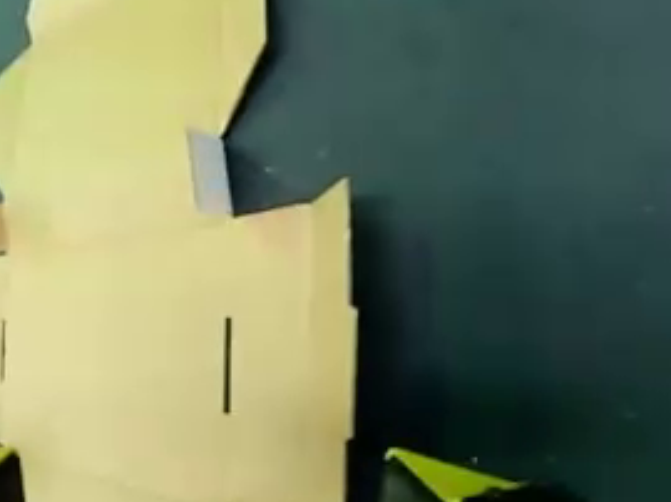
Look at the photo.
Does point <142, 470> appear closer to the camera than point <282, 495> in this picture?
no
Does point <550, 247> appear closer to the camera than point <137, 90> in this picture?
yes
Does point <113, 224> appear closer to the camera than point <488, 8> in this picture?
no
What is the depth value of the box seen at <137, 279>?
about 10.2 in
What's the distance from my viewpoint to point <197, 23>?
about 10.5 in
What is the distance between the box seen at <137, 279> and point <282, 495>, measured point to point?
about 5.3 in
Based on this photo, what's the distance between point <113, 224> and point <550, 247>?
about 8.8 in
